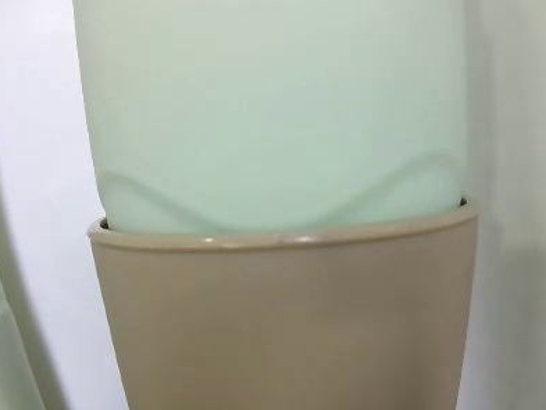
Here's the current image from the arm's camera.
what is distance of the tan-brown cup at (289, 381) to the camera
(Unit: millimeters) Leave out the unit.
62
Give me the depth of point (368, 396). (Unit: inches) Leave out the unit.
2.6
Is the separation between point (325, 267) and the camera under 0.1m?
Yes
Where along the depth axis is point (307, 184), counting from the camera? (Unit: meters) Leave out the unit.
0.062
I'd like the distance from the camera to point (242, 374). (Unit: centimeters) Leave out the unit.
6.2
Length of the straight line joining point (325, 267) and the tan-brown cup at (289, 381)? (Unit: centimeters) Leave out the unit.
1.6
